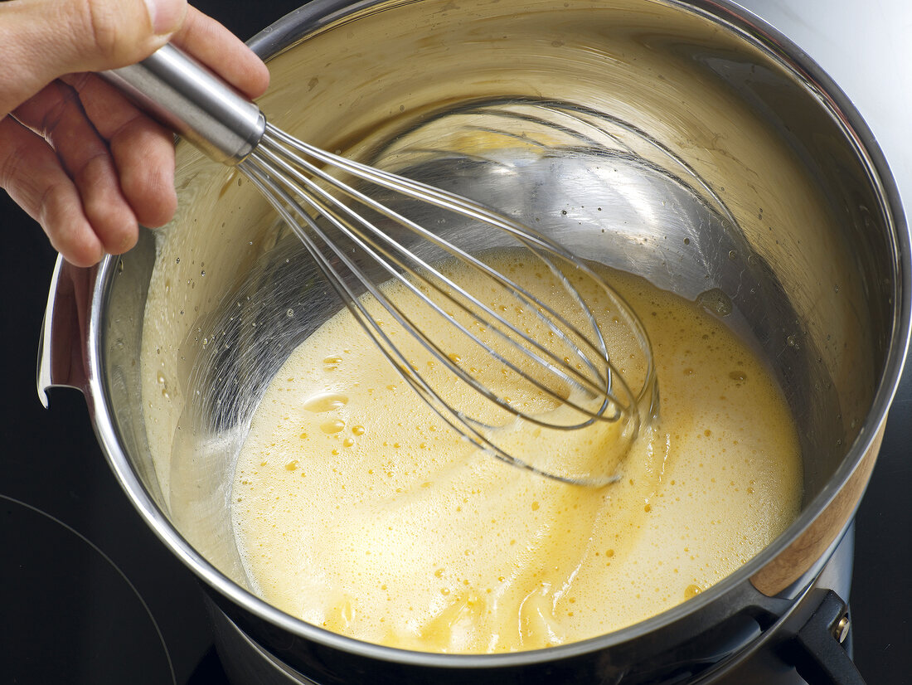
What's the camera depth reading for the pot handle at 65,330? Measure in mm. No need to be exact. 379 mm
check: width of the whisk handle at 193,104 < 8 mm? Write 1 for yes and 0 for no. 0
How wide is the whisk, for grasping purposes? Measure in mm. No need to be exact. 63 mm
